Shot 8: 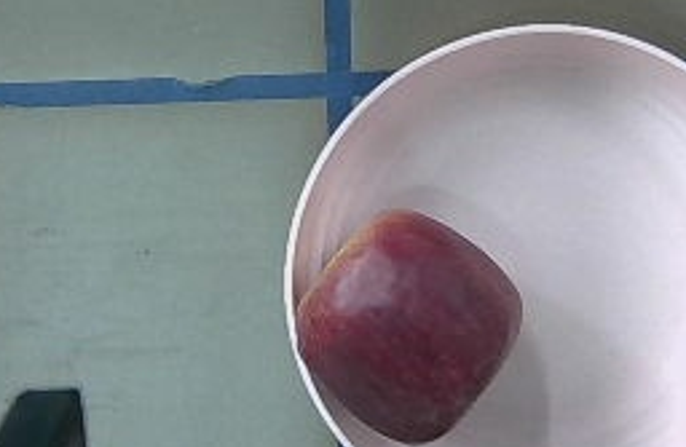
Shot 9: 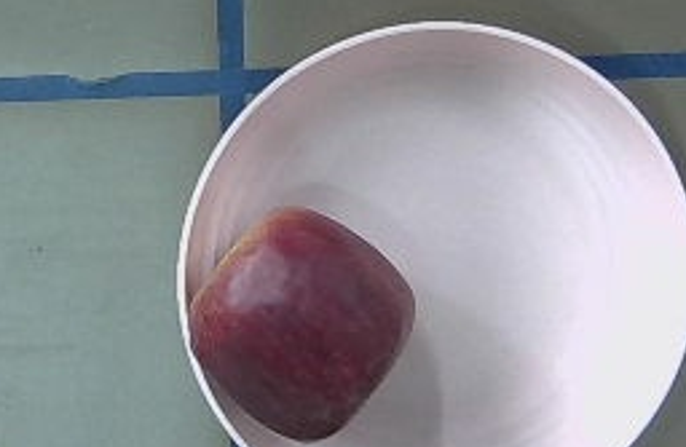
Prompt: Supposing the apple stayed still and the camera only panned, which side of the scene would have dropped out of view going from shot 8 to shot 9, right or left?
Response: Left

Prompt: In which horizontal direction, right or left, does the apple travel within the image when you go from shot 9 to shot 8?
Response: Right

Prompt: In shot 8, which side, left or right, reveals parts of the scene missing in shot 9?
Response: Left

